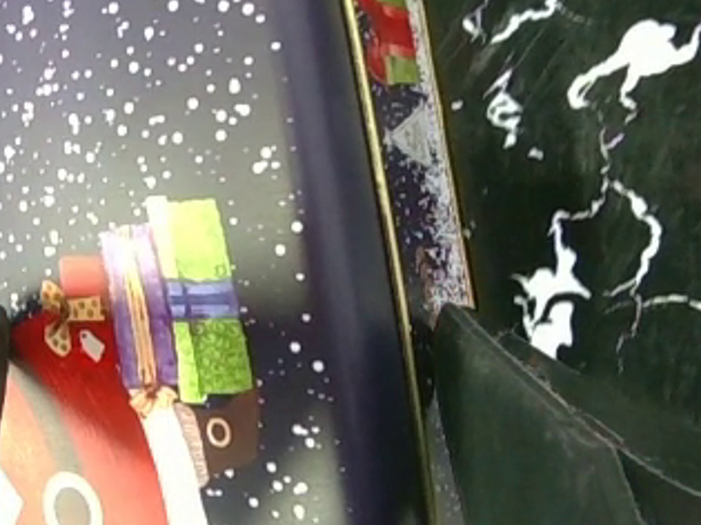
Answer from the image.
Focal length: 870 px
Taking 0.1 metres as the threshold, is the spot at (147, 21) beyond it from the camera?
Yes
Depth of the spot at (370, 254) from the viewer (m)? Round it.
0.13 metres
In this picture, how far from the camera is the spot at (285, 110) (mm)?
122 millimetres
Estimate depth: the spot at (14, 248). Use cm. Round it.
14 centimetres
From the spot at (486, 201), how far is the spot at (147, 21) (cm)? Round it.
8 centimetres
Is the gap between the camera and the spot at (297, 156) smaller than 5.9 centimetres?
No
